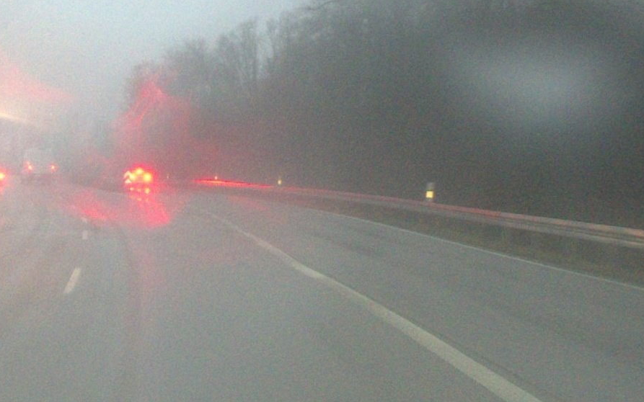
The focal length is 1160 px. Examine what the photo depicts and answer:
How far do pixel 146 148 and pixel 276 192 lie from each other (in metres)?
14.8

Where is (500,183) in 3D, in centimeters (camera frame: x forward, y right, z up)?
(3842, 576, 54)

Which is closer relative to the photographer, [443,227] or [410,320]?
[410,320]

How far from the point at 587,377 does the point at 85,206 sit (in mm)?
65463

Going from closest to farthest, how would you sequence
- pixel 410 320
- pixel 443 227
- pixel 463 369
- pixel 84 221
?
pixel 463 369, pixel 410 320, pixel 443 227, pixel 84 221

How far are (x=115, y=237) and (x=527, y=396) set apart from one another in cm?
6604

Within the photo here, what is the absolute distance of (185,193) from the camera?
73726 mm

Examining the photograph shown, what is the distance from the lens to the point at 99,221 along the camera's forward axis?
72783 mm

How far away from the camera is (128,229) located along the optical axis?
2879 inches

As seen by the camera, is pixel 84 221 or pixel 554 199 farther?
pixel 84 221

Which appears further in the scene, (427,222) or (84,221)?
(84,221)

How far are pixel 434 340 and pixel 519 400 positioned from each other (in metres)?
2.82

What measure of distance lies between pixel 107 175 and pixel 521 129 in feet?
139

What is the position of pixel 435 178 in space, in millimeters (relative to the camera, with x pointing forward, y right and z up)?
(34293, 3257, 634)

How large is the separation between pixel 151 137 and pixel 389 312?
61.2 meters

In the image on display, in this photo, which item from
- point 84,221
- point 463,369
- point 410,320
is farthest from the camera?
point 84,221

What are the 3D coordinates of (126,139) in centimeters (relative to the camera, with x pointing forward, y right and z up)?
(7300, -1235, 373)

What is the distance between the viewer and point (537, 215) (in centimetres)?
3536

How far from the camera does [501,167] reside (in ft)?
127

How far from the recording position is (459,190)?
34.0 m

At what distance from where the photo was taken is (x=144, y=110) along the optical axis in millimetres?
73070

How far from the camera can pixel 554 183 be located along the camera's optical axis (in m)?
35.0

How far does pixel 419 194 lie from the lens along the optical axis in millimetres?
34261
